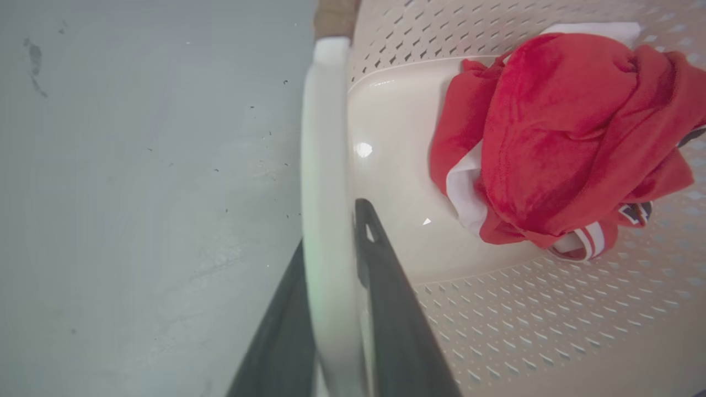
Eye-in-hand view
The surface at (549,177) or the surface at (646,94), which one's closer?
the surface at (646,94)

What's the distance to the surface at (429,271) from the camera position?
about 28.3 cm

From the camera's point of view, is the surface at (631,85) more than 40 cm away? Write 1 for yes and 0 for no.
0

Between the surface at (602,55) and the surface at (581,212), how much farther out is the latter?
about 2.8 cm

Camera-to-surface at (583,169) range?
about 20.5 cm

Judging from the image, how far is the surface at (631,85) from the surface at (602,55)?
about 2.7 cm

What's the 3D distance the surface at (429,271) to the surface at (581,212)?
about 14.1 cm

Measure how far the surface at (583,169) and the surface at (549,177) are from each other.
about 2.4 cm

